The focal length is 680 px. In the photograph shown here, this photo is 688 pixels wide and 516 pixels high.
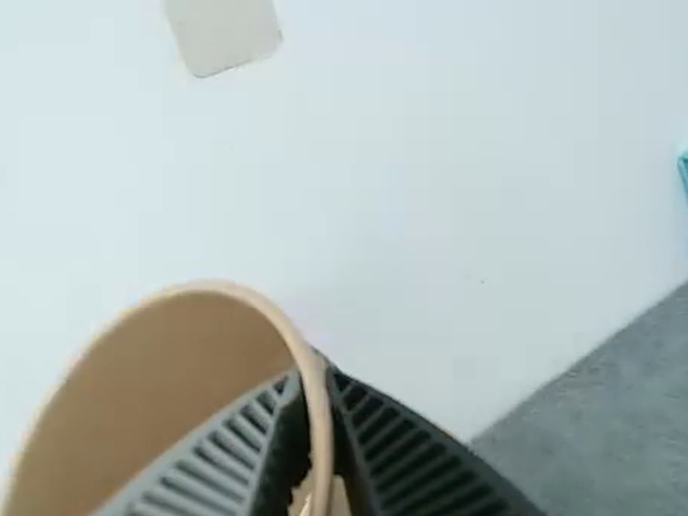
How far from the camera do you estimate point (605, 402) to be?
42.5 centimetres

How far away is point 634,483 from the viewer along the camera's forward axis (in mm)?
383

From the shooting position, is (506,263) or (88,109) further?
(506,263)

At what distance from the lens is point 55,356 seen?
1.282ft

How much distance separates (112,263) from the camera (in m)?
0.382

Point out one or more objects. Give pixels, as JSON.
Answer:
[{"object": "cup", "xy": [147, 412]}]

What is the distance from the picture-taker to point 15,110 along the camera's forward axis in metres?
0.330

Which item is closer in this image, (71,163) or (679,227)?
(71,163)

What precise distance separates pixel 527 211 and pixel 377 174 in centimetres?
13.4

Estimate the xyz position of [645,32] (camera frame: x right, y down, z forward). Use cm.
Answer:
(22.2, -16.7, 50.2)

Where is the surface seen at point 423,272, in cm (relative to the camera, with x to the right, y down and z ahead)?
(5.6, 1.0, 47.8)

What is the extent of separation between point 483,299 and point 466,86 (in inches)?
6.28

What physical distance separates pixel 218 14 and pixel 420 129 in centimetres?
14.1

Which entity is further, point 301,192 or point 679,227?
point 679,227

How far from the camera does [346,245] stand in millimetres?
440

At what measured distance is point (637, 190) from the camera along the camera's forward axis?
0.540m

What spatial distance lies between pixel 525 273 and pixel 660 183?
0.475ft

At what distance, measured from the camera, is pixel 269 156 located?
1.281 feet
